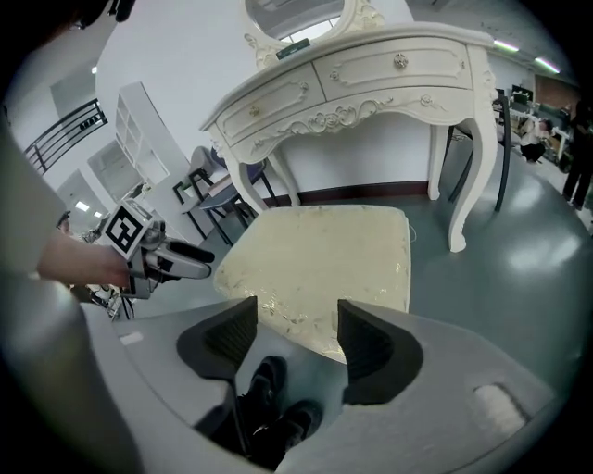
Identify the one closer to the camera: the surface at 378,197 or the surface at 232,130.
the surface at 232,130
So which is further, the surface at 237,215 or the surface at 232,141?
the surface at 237,215
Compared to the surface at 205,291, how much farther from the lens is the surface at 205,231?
466 mm
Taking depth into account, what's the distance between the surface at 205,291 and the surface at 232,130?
1024 mm
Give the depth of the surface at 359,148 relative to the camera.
675 mm
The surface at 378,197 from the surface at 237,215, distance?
886 mm
